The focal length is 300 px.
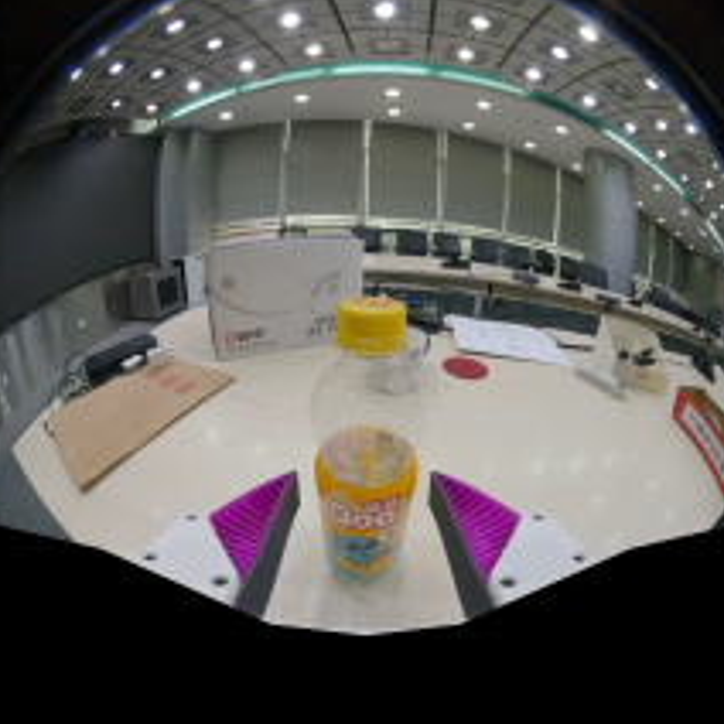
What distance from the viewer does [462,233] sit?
16.165 feet

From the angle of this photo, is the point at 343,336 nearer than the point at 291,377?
Yes

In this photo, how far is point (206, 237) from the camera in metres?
4.253

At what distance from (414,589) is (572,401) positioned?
1.438 ft

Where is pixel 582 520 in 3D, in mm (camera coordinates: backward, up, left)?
(-220, -174, -241)

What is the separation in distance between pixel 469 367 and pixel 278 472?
1.325ft

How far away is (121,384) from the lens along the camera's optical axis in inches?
17.21

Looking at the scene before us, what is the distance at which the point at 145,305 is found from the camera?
114.52 inches

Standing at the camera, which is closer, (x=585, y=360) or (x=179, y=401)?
(x=179, y=401)

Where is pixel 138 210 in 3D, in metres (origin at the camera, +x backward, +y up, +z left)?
(-2.745, 2.081, 3.064)

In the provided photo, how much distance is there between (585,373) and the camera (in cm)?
51.3

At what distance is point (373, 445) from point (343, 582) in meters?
0.155

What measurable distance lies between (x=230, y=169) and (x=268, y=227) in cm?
140.1

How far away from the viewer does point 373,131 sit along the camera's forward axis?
401.3 cm

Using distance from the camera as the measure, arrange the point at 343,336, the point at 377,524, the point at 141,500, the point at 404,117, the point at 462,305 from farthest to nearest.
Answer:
the point at 404,117, the point at 462,305, the point at 141,500, the point at 377,524, the point at 343,336

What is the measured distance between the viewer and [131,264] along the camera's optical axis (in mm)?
2927

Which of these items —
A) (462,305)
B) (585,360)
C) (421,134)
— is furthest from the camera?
(421,134)

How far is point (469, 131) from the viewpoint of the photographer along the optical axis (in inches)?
148.98

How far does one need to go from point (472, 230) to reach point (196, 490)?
5757 millimetres

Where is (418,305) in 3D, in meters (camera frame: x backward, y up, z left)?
(-0.772, 0.150, -0.149)

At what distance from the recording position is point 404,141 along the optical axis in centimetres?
412.5

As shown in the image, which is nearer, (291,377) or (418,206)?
(291,377)

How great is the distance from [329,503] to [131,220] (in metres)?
4.428
